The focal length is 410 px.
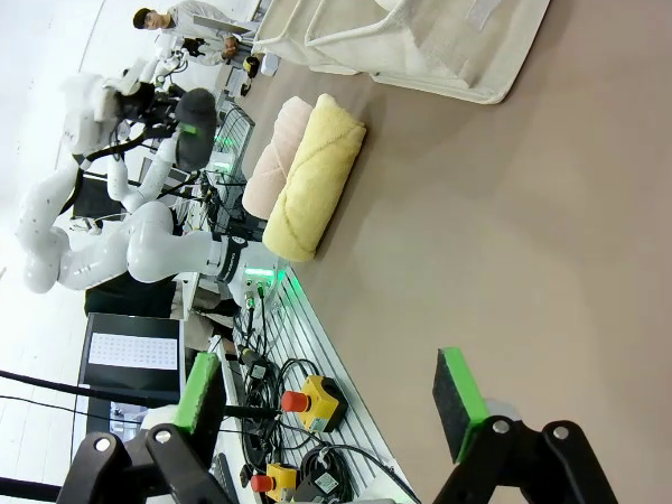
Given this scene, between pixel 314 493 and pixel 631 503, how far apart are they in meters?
0.564

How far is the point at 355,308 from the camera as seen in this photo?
18.33 inches

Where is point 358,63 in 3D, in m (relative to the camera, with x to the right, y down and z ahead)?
(0.026, -0.217, 0.436)

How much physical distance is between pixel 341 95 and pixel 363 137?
170mm

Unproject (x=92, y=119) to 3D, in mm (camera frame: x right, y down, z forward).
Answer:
(-504, -278, 713)

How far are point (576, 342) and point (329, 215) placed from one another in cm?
38.8

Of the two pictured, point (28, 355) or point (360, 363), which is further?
point (28, 355)

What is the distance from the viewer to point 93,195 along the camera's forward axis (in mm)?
2365

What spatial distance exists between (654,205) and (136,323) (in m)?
1.474

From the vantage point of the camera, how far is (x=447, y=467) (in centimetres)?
28.7

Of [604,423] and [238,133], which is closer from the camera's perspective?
[604,423]

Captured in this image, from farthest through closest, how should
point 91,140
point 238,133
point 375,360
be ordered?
point 238,133
point 91,140
point 375,360

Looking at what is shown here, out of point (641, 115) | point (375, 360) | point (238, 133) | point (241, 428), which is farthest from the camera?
point (238, 133)

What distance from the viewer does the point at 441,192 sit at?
38.0 cm

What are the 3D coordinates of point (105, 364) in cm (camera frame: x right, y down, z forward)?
(-74.5, 36.0, 114.1)

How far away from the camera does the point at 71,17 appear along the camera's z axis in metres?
3.348

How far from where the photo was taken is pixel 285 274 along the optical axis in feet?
3.394

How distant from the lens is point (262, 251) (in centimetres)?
109.7

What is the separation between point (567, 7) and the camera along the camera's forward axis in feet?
0.889

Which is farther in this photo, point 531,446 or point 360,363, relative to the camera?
point 360,363

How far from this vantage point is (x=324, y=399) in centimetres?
66.4

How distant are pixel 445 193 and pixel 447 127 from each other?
0.075 meters

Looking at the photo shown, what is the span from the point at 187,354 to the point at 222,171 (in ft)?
3.489
